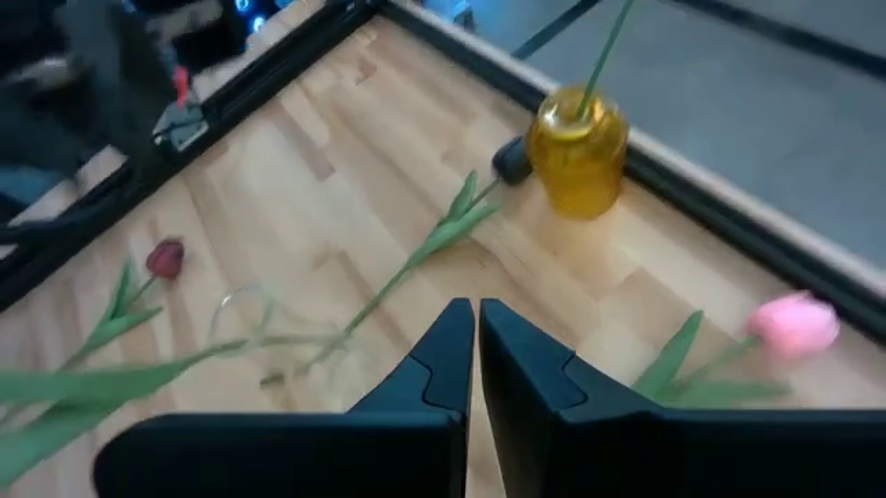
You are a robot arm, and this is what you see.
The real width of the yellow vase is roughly 7 centimetres.
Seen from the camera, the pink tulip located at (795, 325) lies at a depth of 27 centimetres.
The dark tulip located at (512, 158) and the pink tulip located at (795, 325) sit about 23 centimetres from each other.
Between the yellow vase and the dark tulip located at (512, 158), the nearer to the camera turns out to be the yellow vase.
